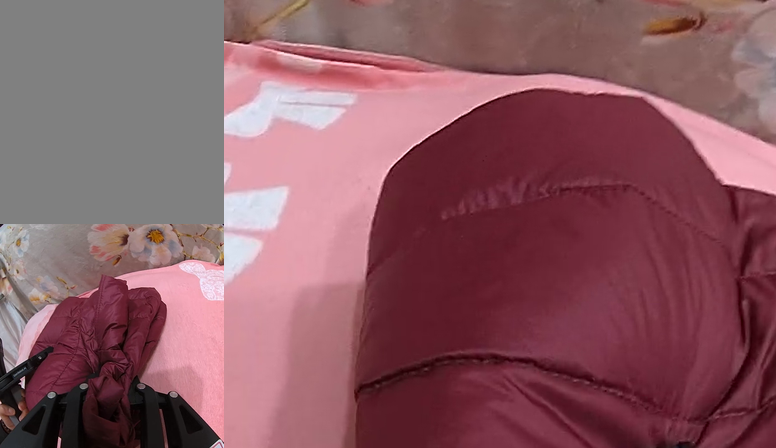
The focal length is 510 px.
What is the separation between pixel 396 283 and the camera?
129 millimetres

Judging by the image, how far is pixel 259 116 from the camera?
0.336m

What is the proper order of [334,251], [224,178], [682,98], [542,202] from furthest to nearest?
[682,98], [224,178], [334,251], [542,202]

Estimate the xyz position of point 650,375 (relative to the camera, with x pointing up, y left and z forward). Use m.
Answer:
(-0.033, -0.034, 0.108)

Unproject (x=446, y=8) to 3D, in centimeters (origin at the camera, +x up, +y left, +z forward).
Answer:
(18.4, 4.7, 40.5)

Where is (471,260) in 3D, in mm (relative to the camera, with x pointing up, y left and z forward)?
(-8, 7, 121)

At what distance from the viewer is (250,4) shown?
391 mm

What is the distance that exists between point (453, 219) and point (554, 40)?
33.6cm

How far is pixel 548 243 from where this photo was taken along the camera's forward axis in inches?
4.75

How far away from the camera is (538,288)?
4.34 inches

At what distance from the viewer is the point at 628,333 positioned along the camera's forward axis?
0.357 ft

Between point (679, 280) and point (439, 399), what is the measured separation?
68 mm

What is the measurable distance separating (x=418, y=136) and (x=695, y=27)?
10.21 inches

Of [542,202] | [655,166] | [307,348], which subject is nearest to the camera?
[542,202]

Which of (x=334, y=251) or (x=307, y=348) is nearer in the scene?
(x=307, y=348)

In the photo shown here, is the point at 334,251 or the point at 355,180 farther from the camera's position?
the point at 355,180

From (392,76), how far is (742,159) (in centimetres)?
30.3

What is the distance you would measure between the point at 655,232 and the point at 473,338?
0.059 metres

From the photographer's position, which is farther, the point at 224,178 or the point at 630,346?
the point at 224,178

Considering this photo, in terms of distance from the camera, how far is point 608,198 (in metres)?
0.135

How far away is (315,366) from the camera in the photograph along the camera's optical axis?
18.7cm

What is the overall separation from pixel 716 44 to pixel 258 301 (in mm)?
416

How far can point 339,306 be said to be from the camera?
0.712ft
